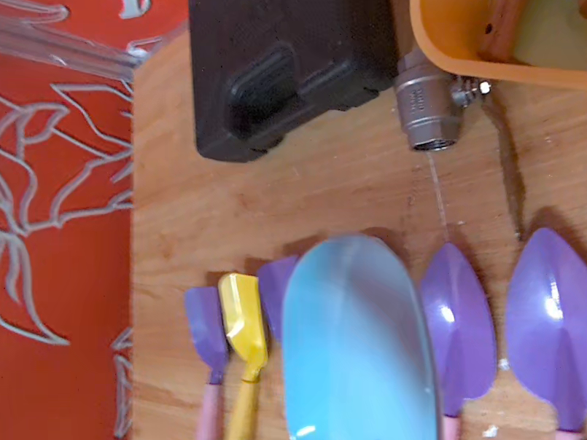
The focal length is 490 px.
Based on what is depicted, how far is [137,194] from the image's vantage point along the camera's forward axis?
0.782 m

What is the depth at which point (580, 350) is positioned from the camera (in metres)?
0.274

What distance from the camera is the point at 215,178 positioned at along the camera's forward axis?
61.5 centimetres

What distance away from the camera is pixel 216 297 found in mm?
565

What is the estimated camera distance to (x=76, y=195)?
79.9 centimetres

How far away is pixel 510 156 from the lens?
1.009 ft

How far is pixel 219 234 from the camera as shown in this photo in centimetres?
60.1

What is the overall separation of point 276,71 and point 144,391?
48.0cm

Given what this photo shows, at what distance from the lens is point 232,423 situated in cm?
52.4

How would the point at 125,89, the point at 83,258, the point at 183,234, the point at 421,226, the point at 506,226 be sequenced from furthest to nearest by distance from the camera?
1. the point at 125,89
2. the point at 83,258
3. the point at 183,234
4. the point at 421,226
5. the point at 506,226

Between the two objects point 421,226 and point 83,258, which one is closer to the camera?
point 421,226

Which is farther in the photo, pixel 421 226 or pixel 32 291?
pixel 32 291

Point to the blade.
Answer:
(356, 355)

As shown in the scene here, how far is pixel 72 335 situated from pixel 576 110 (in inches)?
28.40

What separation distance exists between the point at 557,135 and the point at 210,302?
40.5 centimetres

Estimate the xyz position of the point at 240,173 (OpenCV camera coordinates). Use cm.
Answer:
(-5.5, -5.1, 57.4)

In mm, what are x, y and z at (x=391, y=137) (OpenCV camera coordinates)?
(84, -65, 401)

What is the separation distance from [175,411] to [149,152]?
1.095ft
